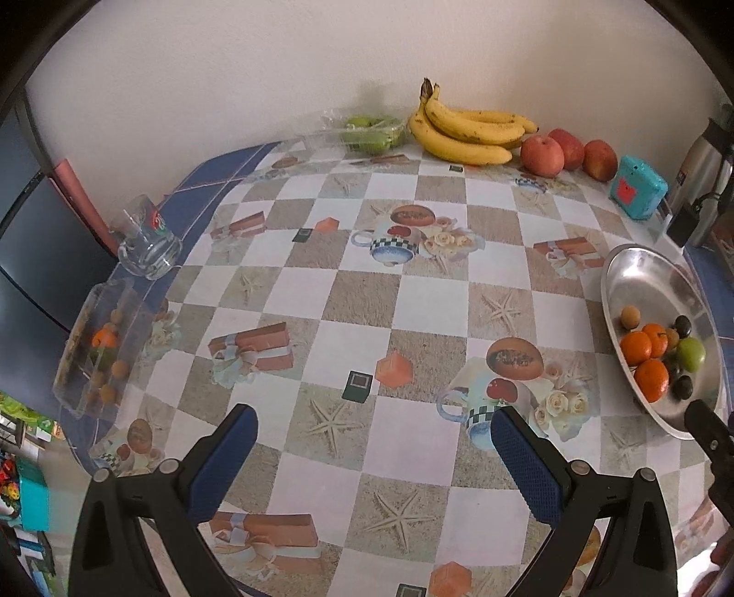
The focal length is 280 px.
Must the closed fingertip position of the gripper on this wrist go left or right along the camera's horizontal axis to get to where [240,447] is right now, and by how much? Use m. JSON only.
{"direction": "left", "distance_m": 0.048}

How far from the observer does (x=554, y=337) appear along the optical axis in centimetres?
22.1

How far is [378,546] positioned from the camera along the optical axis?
0.159 metres

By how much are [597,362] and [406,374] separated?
0.186 meters

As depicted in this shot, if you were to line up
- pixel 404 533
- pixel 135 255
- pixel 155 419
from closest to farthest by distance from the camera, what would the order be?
pixel 404 533
pixel 155 419
pixel 135 255

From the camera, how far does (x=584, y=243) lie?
0.269 metres

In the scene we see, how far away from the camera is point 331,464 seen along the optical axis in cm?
19.6

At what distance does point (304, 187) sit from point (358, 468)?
1.222 ft

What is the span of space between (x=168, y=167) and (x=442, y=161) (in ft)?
2.613

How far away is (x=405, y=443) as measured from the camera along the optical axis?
198mm

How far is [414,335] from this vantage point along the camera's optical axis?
0.242 metres

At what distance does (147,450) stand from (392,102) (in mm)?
664

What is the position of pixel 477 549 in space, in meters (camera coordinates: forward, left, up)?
(0.146, -0.078, -0.165)

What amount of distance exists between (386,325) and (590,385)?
199mm

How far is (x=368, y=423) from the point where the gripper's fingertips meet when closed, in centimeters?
8.9

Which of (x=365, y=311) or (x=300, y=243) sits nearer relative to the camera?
(x=365, y=311)

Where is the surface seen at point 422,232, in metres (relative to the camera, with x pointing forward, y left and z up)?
(0.305, -0.058, 0.103)

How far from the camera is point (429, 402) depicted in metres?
0.210

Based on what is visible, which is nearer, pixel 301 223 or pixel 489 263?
pixel 489 263

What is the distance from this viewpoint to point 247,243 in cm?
33.9

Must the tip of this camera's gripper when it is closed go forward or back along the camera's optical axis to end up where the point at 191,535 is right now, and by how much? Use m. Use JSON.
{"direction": "back", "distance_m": 0.091}

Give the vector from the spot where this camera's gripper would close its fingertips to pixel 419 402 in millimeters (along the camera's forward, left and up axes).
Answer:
(81, -37, -26)

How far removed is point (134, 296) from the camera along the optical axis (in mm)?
267

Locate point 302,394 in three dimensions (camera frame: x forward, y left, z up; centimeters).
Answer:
(22.8, 5.8, -6.0)

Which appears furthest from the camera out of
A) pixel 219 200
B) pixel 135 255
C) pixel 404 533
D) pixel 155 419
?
pixel 219 200

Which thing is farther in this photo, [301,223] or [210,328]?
[301,223]

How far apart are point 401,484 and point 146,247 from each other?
447 millimetres
